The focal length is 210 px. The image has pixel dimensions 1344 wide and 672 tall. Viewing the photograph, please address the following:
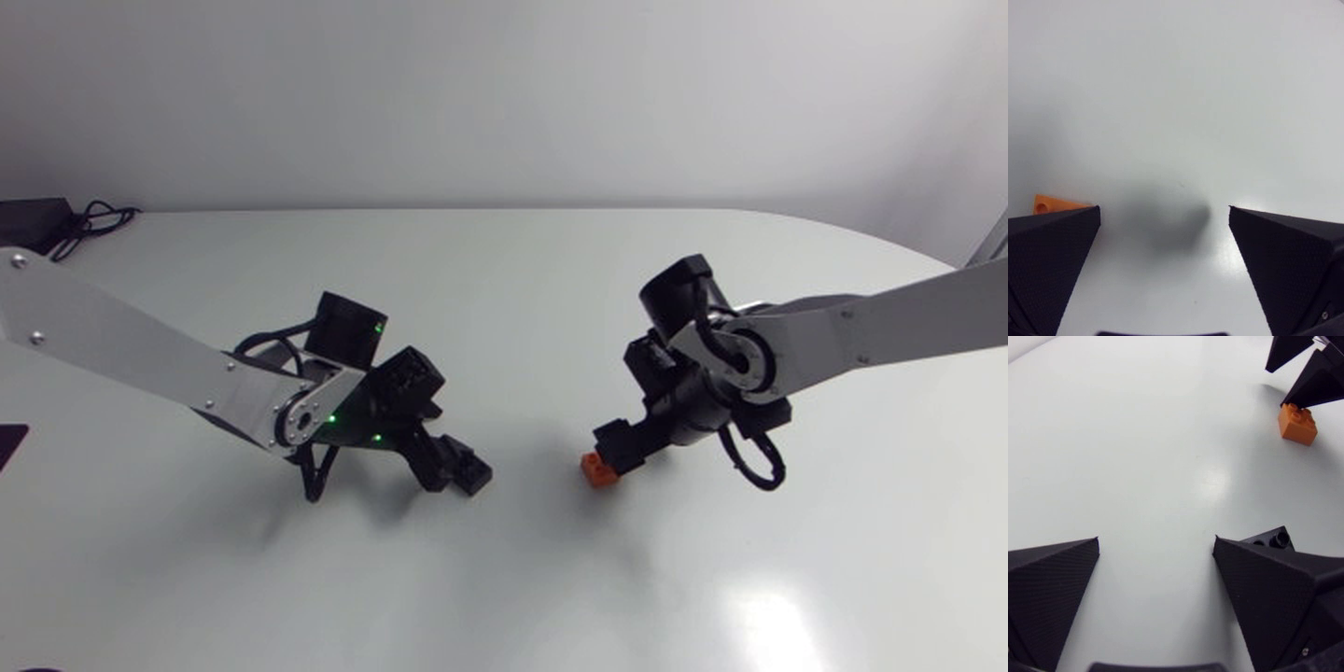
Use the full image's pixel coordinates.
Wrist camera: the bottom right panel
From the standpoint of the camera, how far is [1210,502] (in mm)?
134

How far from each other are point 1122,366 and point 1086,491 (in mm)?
196

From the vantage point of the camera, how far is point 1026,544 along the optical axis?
0.113m

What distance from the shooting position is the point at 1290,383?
0.228 meters

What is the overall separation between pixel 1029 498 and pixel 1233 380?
9.63 inches

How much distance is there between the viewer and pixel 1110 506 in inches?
5.14

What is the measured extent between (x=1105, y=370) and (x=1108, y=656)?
0.972ft

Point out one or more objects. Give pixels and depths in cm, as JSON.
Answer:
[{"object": "black brick", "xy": [1269, 537], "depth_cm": 11.1}]

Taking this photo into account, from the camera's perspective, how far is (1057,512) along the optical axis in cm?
12.6

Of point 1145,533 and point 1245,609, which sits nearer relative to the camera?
point 1245,609

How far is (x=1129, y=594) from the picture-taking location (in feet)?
0.345

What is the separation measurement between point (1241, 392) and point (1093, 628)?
0.807 feet

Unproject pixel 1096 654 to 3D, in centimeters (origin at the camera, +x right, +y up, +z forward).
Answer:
(-4.0, -8.2, 8.7)

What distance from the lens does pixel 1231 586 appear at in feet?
0.314

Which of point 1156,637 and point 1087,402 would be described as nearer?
point 1156,637

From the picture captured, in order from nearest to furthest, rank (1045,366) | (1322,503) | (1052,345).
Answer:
(1322,503), (1045,366), (1052,345)

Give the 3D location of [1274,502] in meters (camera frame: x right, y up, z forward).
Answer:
(0.068, 0.000, 0.135)

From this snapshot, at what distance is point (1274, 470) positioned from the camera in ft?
0.490
